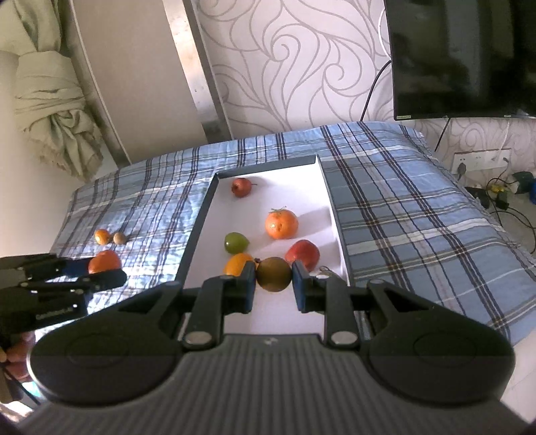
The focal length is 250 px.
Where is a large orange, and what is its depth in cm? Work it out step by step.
Location: (281, 222)
Edges: (265, 225), (298, 222)
Span in the image = sqrt((298 - 265)^2 + (225 - 222)^2) = 33 px
True span: about 4.0 cm
Distance = focal length * true span / span in the image = 250 * 4.0 / 33 = 30.3 cm
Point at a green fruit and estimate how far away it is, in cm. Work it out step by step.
Location: (235, 243)
Edges: (224, 243), (249, 243)
Span in the image = 249 - 224 = 25 px
True span: about 3.1 cm
Distance = focal length * true span / span in the image = 250 * 3.1 / 25 = 31.0 cm
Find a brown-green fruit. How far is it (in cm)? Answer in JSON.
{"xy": [274, 274], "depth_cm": 13.1}
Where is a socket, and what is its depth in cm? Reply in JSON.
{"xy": [477, 160], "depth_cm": 69.6}
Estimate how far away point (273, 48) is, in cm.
54.8
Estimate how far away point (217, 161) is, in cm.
53.0
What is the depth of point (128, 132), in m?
0.641
